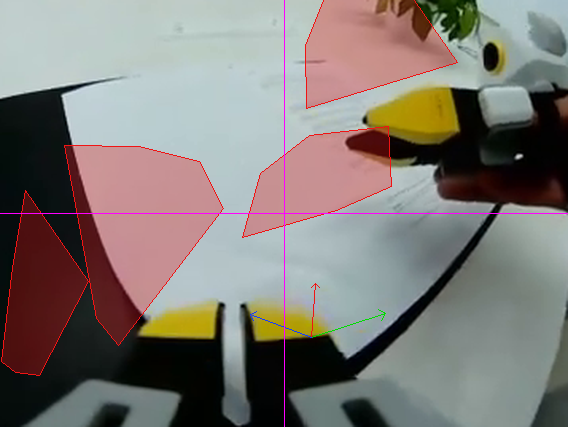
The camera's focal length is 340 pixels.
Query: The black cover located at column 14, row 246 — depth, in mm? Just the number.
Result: 149
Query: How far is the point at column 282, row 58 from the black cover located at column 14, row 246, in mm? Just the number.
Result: 401
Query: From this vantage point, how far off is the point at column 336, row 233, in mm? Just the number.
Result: 230
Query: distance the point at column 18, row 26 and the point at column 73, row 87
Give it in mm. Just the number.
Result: 229
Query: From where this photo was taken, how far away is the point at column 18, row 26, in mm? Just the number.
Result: 310
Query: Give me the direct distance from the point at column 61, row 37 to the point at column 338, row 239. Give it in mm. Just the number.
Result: 407
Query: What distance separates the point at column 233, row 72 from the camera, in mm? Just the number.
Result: 340
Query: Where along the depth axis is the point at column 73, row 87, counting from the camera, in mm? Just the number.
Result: 258
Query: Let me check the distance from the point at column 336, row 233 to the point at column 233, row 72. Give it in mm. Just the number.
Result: 220
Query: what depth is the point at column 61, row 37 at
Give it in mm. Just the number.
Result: 316
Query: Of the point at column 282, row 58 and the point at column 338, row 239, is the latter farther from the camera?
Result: No
